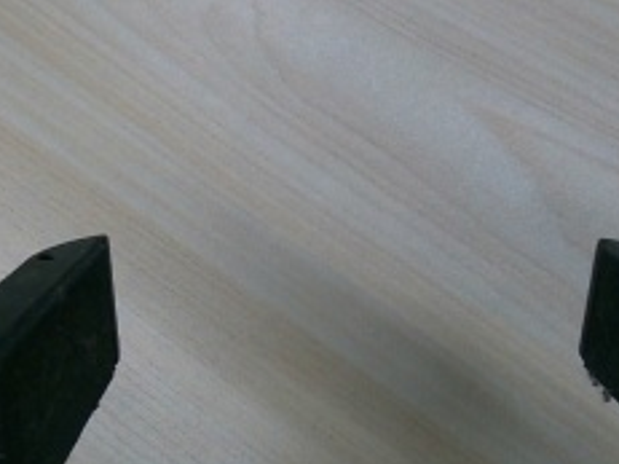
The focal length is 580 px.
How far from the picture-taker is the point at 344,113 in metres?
0.150

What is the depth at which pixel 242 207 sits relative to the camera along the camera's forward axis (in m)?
0.147

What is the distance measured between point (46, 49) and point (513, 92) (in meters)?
0.127

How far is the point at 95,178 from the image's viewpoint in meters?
0.153

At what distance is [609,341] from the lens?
0.090 metres

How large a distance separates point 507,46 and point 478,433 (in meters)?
0.095

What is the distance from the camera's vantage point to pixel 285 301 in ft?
0.466

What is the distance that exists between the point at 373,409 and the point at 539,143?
0.076 m

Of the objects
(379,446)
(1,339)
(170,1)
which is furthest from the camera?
(170,1)

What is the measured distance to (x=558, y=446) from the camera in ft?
0.427

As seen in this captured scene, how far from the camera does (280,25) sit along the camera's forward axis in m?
0.156

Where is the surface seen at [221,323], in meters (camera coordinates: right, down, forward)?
(-0.022, 0.022, 0.142)

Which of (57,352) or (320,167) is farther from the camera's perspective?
(320,167)

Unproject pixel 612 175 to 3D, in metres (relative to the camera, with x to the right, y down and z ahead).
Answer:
(0.072, -0.013, 0.140)

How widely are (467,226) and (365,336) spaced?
0.036m

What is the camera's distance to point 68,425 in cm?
7.8

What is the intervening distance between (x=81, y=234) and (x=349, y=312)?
72 millimetres

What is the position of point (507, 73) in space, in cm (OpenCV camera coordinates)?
(5.0, -4.0, 14.7)

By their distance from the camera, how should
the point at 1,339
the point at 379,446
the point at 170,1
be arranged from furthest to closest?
the point at 170,1 → the point at 379,446 → the point at 1,339

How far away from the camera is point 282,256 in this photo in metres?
0.144

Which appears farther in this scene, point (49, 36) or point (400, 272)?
point (49, 36)

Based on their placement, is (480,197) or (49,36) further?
(49,36)

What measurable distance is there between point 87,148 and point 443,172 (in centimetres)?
9.4
